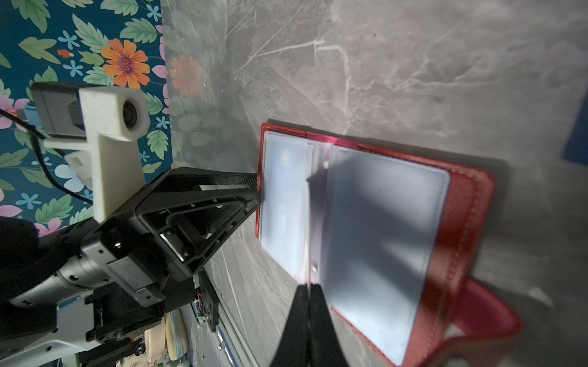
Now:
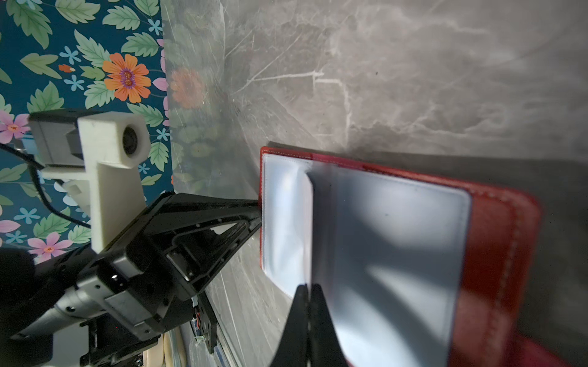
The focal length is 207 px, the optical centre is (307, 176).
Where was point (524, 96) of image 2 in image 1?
[507, 40]
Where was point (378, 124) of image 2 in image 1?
[375, 84]
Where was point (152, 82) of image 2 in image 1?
[152, 69]
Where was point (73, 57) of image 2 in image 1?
[71, 41]
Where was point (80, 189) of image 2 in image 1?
moved
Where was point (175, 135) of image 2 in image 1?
[175, 123]
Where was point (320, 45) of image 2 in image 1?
[321, 13]
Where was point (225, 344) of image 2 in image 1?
[227, 321]
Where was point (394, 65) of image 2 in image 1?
[391, 25]
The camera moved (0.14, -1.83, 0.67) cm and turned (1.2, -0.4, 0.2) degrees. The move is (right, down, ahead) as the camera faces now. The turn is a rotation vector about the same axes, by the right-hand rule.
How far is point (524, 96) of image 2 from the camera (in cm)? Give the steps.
Same point in image 1: (507, 40)
Lens distortion: small, but non-square pixels can throw off triangulation
Estimated depth ≈ 6.1 cm
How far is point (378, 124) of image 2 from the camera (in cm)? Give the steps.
Same point in image 1: (375, 84)
Lens distortion: small
Corrected for the turn = (375, 84) rotated by (-1.2, 0.4, -0.2) degrees = (376, 89)
Disparity in y = 89 − 124 = -35 px
Pixels from centre = 89 − 176 = -87 px
Depth = (focal length × move down − pixels from centre × move ahead) / disparity = (207 × (-1.83) − (-87) × 0.67) / (-35) = (-378.81 − (-58.29)) / (-35) = -320.52 / (-35) = 9.2 cm
